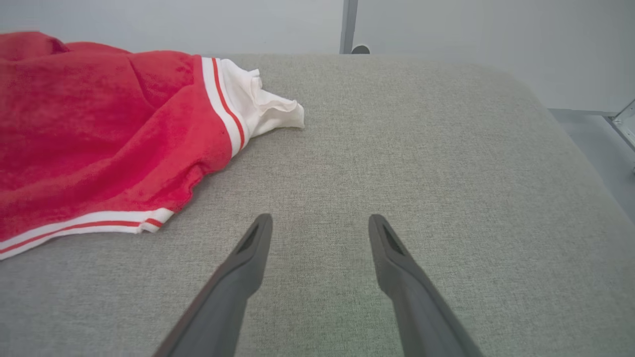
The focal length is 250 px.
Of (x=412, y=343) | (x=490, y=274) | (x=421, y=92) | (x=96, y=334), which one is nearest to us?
(x=412, y=343)

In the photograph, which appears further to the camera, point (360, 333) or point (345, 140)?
point (345, 140)

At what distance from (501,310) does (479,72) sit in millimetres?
306

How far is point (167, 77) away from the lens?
0.209m

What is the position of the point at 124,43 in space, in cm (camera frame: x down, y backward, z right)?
(-26.2, -46.2, -36.9)

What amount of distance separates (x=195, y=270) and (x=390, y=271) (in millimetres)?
134

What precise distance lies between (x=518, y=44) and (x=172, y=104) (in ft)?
2.448

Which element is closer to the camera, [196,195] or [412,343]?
[412,343]

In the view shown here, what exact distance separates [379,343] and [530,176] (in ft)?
0.667

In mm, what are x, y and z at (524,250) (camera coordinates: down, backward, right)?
(53, -181, 157)

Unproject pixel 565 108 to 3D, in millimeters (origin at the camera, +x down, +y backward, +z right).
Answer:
(-213, -713, 753)

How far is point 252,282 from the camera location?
83mm

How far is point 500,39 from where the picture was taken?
0.555 metres

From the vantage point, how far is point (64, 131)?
0.569 feet

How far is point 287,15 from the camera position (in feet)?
1.486

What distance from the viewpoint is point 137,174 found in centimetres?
18.3

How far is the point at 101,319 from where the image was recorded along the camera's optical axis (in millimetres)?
146

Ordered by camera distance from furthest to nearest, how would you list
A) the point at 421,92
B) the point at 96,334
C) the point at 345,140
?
the point at 421,92 → the point at 345,140 → the point at 96,334

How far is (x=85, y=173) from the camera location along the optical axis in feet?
0.553

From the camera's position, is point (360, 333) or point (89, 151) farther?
point (89, 151)

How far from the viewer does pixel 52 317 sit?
145 mm

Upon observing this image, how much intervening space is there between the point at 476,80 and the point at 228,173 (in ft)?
1.070

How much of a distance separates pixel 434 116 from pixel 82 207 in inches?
12.42
